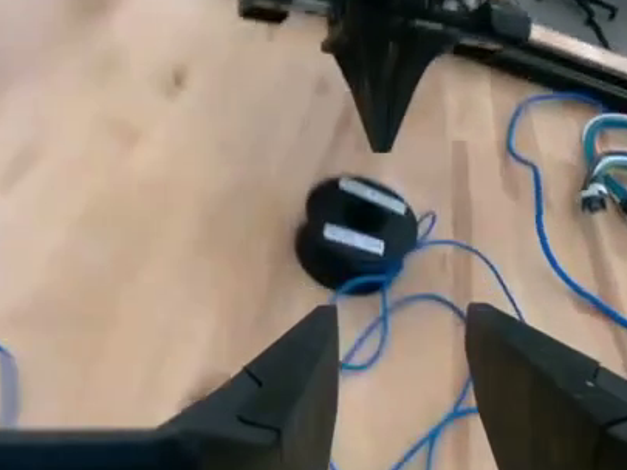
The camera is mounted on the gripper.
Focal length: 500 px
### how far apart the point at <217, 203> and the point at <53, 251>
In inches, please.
3.7 in

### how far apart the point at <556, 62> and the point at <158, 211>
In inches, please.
19.4 in

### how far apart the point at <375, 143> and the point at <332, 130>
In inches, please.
3.4 in

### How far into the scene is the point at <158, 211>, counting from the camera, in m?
0.299 m

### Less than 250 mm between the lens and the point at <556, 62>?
Nope

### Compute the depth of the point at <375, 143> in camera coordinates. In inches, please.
12.3 in

